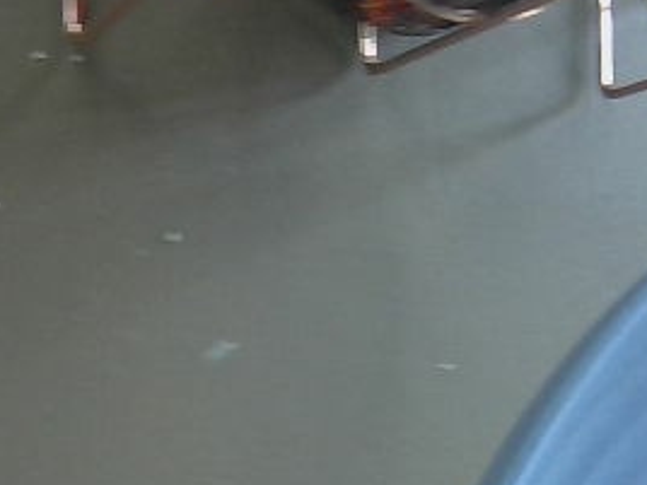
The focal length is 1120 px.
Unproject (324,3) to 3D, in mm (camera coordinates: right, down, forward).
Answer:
(0, -70, 334)

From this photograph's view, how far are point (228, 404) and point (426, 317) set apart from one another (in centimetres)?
7.0

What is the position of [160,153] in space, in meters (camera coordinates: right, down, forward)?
(-0.045, -0.024, 0.307)

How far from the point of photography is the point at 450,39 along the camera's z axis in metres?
0.296

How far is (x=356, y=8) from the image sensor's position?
33.5 cm

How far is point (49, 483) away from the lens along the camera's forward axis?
28.6 centimetres

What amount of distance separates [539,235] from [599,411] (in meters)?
0.198

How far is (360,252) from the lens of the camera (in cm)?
33.3

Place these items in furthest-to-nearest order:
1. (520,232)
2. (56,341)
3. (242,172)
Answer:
(520,232) > (242,172) > (56,341)

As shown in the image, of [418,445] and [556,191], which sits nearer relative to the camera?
[418,445]

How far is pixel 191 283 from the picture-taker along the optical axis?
308 mm

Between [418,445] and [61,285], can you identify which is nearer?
[61,285]

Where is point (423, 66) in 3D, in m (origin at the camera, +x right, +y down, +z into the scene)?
(0.030, -0.053, 0.348)

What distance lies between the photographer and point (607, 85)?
1.242ft

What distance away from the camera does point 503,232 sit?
1.171ft

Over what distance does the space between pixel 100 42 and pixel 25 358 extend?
8.7 centimetres

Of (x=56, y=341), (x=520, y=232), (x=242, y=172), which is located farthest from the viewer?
(x=520, y=232)

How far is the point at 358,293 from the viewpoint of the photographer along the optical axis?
332mm

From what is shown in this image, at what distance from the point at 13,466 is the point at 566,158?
0.200 m

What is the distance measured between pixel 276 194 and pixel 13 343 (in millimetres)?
86

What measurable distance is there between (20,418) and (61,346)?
21 mm

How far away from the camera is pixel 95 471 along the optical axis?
0.956 feet

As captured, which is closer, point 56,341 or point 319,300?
point 56,341
